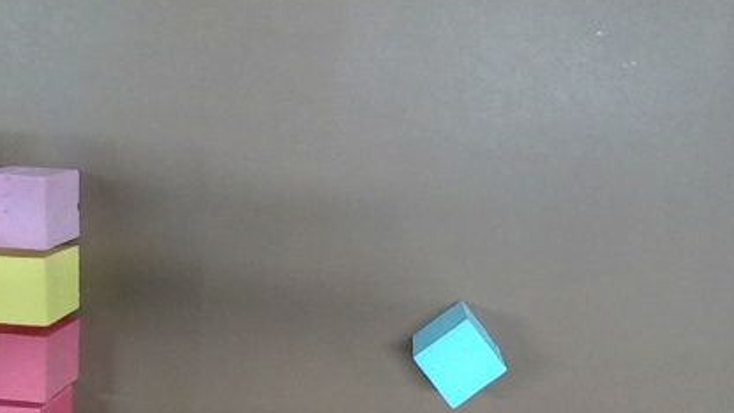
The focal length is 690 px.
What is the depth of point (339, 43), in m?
0.603
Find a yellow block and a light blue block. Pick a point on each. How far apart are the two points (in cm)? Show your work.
Yellow block: at (20, 286), depth ≈ 56.6 cm
Light blue block: at (459, 359), depth ≈ 58.4 cm
Difference across the image ≈ 37.3 cm
Depth difference = 58.4 − 56.6 = 1.8 cm
Straight-line distance = √(difference across the image² + depth difference²) = √(37.3² + 1.8²) = 37.3 cm
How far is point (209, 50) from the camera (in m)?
0.602
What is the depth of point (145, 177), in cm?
61.7
